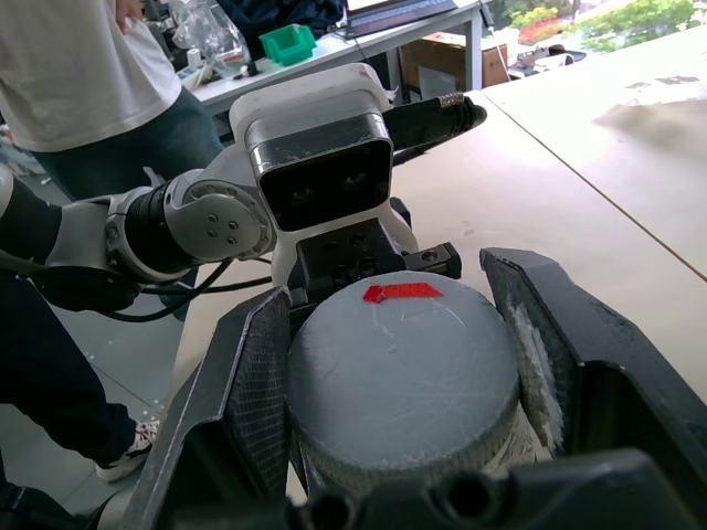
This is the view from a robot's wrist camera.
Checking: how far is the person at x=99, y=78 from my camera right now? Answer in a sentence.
Along the camera's viewing axis, the person at x=99, y=78 is 939mm out.
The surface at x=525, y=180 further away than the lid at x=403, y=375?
yep
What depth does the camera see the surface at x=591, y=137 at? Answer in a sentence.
The camera sees the surface at x=591, y=137 at a depth of 464mm.
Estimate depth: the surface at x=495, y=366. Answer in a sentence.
The z-distance from the camera to the surface at x=495, y=366 is 80mm.
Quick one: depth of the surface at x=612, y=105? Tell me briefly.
Measured from the camera, the surface at x=612, y=105 is 503mm away.
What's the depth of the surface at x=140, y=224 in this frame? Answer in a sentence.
From where the picture was taken, the surface at x=140, y=224 is about 272mm away.
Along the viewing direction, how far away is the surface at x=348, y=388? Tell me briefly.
The scene depth at the surface at x=348, y=388 is 83mm.
